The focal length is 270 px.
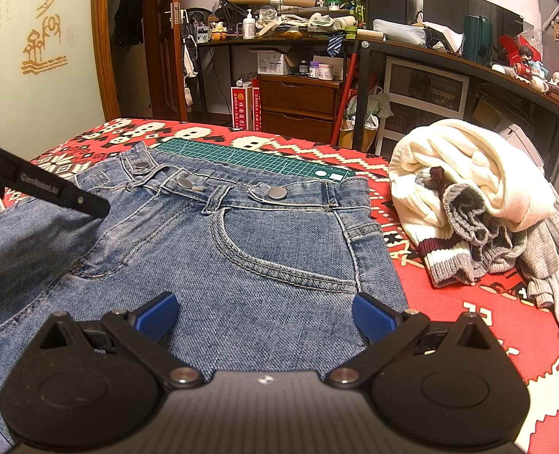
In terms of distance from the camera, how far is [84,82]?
1.02 metres

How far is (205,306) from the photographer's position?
0.488 feet

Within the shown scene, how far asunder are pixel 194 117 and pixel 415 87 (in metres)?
1.48

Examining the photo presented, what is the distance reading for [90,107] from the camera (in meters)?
1.12

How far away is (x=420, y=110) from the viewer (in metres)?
1.21

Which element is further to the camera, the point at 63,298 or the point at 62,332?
the point at 63,298

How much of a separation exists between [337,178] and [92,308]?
10.58 inches

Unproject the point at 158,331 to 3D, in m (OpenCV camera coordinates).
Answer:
(-0.052, 0.046, 0.104)

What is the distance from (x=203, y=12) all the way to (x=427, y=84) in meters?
1.64

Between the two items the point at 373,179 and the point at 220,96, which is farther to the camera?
the point at 220,96

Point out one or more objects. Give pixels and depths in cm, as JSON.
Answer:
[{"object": "green cutting mat", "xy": [253, 158], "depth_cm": 34.8}, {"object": "jeans", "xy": [260, 253], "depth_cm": 18.5}]

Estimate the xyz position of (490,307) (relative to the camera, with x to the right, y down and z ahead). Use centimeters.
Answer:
(16.1, 6.0, 15.3)

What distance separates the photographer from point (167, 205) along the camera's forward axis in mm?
223

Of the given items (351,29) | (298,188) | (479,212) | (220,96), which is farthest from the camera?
(220,96)

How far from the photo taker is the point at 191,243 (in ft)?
0.62

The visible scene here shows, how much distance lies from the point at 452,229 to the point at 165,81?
242.5cm

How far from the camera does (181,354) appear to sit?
0.12 m

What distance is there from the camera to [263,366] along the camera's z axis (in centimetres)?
12.1
